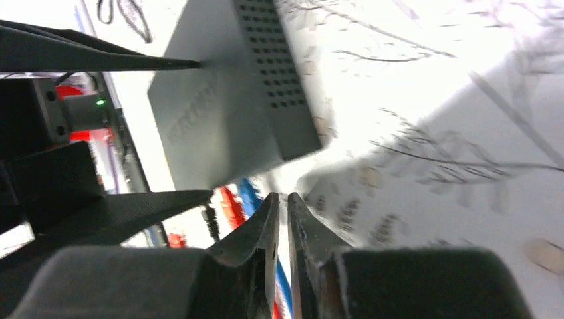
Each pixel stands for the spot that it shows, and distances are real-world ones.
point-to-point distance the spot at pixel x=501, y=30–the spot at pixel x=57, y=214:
21.0 centimetres
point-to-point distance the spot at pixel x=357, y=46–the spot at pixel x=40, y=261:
16.1 centimetres
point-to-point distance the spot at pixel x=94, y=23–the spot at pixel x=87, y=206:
45.5 centimetres
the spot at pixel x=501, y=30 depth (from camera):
7.4 centimetres
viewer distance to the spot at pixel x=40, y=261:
12.4 centimetres
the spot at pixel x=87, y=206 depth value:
17.6 centimetres
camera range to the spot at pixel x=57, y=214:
15.7 centimetres
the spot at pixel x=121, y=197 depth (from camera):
18.5 centimetres
